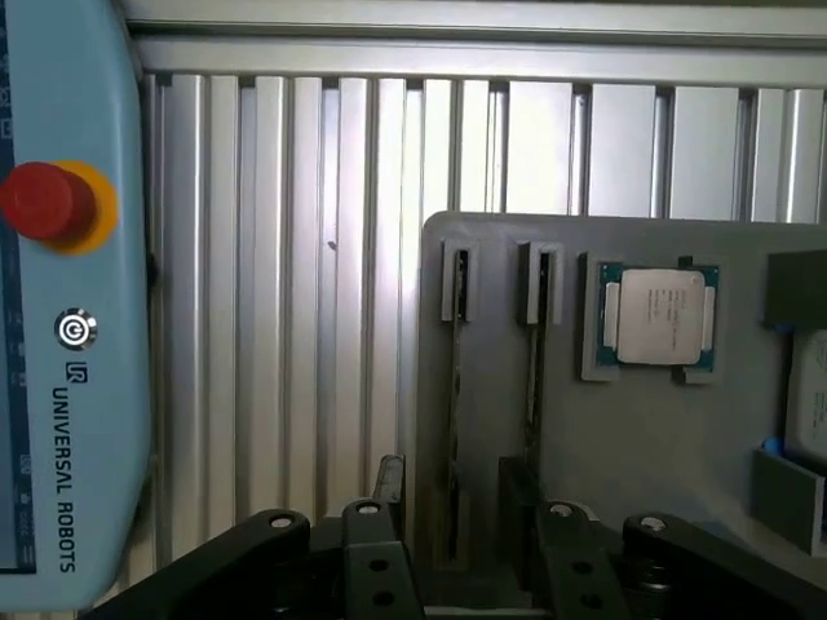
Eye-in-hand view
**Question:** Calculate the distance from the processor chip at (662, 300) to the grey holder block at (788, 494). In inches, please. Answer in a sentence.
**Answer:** The grey holder block at (788, 494) lies at a distance from the processor chip at (662, 300) of about 3.9 in.

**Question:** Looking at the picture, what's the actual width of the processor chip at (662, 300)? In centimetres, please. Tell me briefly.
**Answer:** The processor chip at (662, 300) is roughly 3.8 cm across.

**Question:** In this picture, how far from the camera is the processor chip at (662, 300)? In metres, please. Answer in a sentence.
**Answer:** The estimated depth of the processor chip at (662, 300) from the camera is 0.222 m.

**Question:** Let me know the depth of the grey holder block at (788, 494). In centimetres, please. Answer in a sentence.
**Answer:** The z-distance from the camera to the grey holder block at (788, 494) is 21.6 cm.

